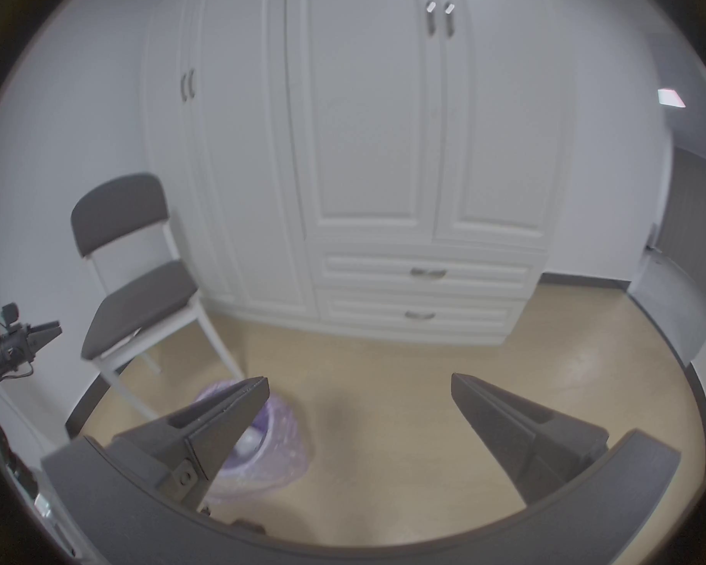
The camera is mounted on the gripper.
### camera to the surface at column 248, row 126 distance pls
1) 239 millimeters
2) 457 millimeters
2

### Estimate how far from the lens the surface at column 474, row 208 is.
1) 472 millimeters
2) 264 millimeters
1

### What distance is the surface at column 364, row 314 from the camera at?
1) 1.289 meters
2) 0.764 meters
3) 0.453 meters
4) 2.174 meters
2

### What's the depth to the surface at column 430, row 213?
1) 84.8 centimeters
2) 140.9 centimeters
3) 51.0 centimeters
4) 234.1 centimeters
3

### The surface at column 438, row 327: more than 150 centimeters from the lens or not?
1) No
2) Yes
1

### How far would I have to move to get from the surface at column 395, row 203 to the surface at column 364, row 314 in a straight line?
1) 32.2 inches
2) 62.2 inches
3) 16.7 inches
3

